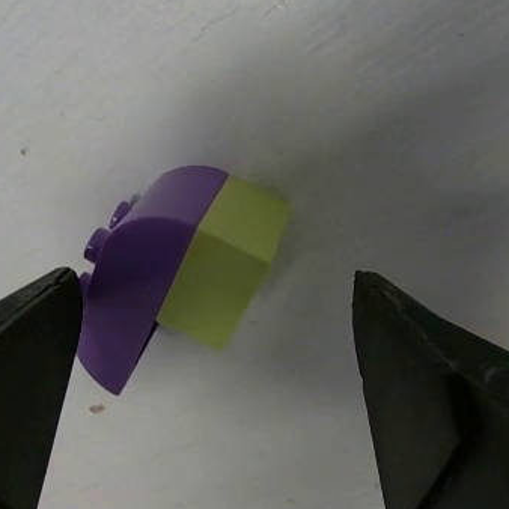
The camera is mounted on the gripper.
If I stand where the camera is, which way do I move my hand to go from the purple plastic brick located at (137, 256) to the lime green lego located at (232, 250), right or left?
a: right
b: left
Answer:
a
Scanning the photo from right to left, which object comes up first: the lime green lego located at (232, 250) or the purple plastic brick located at (137, 256)?
a: the lime green lego
b: the purple plastic brick
Answer:
a
